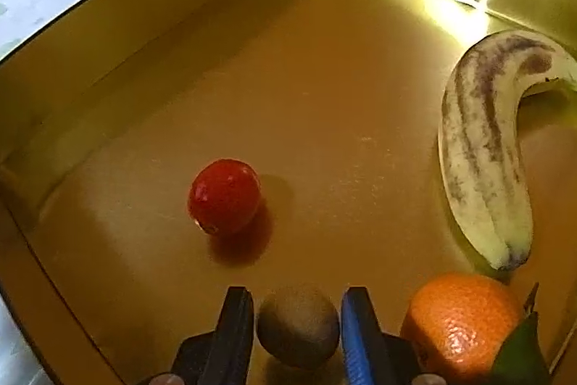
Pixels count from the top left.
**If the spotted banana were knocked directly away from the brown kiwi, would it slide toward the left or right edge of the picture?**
right

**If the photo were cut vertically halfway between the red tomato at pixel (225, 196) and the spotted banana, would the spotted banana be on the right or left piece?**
right

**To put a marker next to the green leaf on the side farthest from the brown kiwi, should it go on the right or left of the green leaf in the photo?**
right

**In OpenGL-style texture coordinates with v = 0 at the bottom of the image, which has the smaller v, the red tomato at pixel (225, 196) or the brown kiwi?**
the brown kiwi

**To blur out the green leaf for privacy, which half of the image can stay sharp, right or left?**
left

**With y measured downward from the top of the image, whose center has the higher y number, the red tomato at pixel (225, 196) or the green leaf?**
the green leaf

